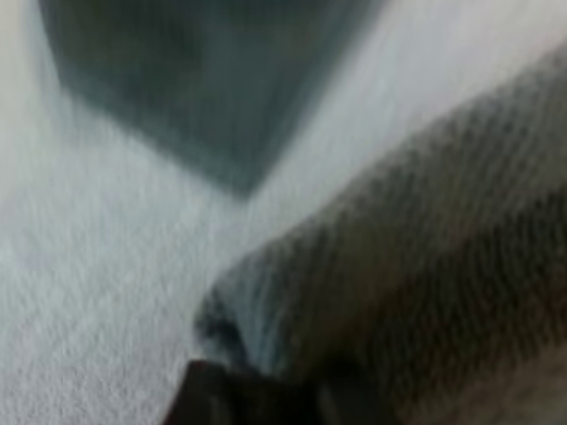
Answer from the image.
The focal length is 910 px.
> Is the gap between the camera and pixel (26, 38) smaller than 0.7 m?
Yes.
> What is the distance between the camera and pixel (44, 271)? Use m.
~0.399 m.
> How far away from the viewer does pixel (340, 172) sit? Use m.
~0.385 m.
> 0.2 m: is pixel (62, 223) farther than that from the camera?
Yes.
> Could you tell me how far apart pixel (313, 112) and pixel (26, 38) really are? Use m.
~0.143 m.
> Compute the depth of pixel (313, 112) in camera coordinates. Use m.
~0.393 m.
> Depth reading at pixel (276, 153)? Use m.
~0.392 m.
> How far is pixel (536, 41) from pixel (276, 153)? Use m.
~0.115 m.
